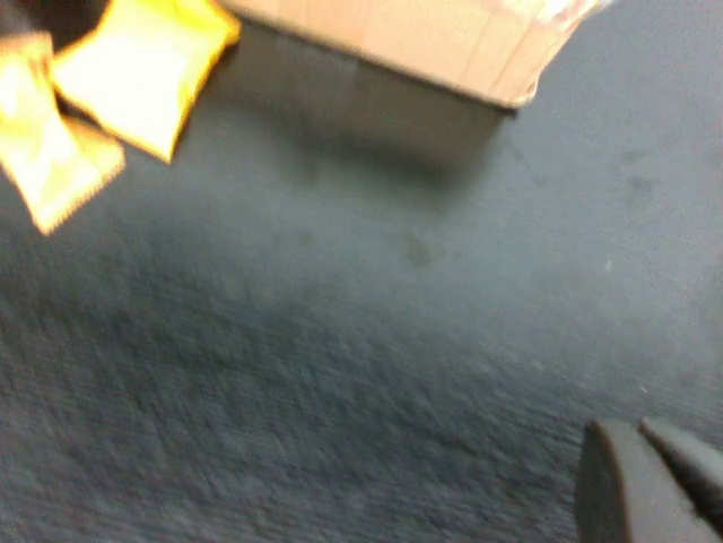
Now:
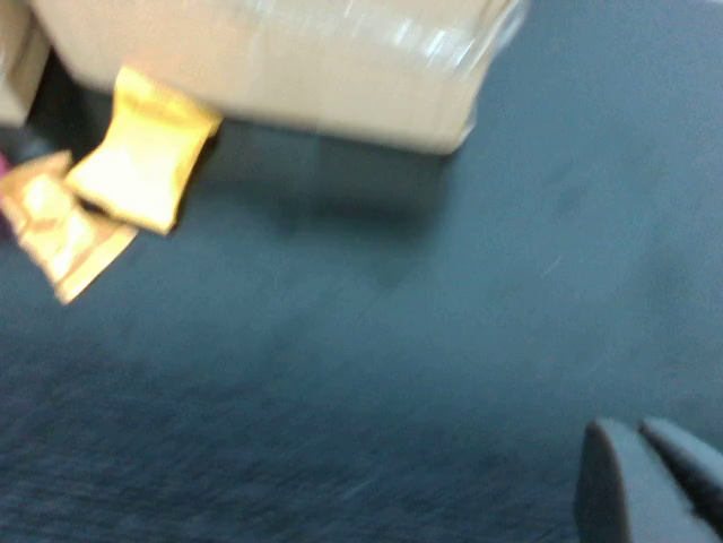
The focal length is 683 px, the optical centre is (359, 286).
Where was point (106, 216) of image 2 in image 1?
[94, 126]
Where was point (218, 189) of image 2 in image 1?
[231, 112]
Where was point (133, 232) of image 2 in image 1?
[125, 152]
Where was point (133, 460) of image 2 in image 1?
[104, 430]
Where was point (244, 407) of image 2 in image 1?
[239, 381]
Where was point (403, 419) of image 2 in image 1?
[419, 414]
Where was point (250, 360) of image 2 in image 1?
[250, 326]
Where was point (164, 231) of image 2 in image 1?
[162, 157]
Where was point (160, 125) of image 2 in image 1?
[169, 22]
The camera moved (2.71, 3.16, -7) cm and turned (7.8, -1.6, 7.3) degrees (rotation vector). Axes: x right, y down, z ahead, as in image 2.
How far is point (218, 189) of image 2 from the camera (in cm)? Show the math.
Match in image 1: (231, 112)
Lens distortion: small
Without the rotation = (231, 112) rotated by (-7.8, 1.6, -7.3) degrees = (239, 224)
Parallax in y = 224 - 189 = 35 px
Pixels from centre = 224 - 286 = -62 px
Depth = (focal length × move down - pixels from centre × move ahead) / parallax = (683 × 3.16 - (-62) × (-7)) / 35 = (2158.28 - 434) / 35 = 1724.28 / 35 = 49.3 cm
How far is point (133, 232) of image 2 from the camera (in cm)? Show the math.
Match in image 1: (125, 152)
Lens distortion: small
Without the rotation = (125, 152) rotated by (-7.8, 1.6, -7.3) degrees = (140, 276)
Parallax in y = 276 - 232 = 44 px
Pixels from centre = 276 - 286 = -10 px
Depth = (focal length × move down - pixels from centre × move ahead) / parallax = (683 × 3.16 - (-10) × (-7)) / 44 = (2158.28 - 70) / 44 = 2088.28 / 44 = 47.5 cm
